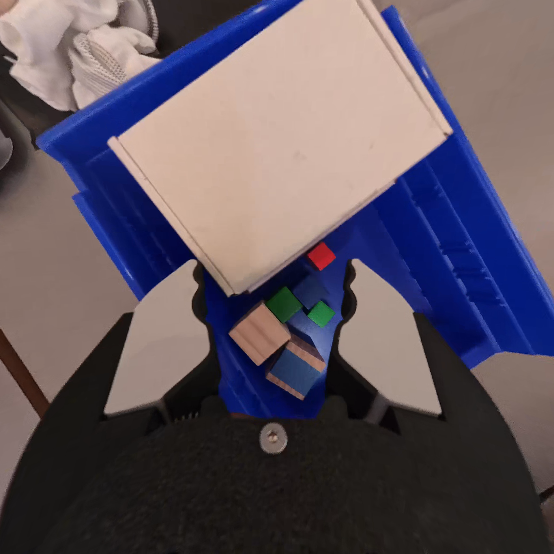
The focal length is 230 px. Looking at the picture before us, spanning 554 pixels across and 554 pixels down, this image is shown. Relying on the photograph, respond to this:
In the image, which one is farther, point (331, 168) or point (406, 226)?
point (406, 226)

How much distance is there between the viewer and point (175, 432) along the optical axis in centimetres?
5.0

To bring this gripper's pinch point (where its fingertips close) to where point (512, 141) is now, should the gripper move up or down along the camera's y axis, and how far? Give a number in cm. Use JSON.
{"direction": "up", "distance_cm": 13.2}

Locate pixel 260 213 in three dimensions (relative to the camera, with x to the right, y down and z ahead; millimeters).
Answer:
(-9, -34, 126)

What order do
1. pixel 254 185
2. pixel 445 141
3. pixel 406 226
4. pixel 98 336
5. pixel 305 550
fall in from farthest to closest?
pixel 98 336
pixel 406 226
pixel 445 141
pixel 254 185
pixel 305 550

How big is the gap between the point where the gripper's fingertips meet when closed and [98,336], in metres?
0.212

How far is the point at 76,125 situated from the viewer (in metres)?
0.129

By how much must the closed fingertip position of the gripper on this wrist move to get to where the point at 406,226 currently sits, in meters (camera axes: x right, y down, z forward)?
(0.120, -0.037, 0.070)

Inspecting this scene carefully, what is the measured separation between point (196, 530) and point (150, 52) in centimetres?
31.3

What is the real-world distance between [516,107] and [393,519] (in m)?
0.376

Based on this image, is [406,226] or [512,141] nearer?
[406,226]

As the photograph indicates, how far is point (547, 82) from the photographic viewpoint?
0.242m

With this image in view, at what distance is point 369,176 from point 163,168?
0.363 feet

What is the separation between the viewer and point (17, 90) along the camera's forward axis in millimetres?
218

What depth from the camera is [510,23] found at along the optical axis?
23.8 cm

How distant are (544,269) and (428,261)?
15.5 cm

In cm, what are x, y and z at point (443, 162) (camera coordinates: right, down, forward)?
(11.1, -7.6, 15.4)

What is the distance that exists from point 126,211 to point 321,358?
19.4 cm

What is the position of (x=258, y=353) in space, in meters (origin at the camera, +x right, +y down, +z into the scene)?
(-0.015, 0.066, 0.199)

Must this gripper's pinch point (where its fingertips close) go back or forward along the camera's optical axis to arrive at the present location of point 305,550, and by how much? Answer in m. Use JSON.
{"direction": "back", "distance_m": 0.107}

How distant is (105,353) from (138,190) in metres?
0.144

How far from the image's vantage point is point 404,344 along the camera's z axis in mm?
75

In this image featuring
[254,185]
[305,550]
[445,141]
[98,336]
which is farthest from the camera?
[98,336]

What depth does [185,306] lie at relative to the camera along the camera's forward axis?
90mm

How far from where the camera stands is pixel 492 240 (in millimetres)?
153

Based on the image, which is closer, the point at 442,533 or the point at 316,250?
the point at 442,533

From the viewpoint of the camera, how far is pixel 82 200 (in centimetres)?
13.3
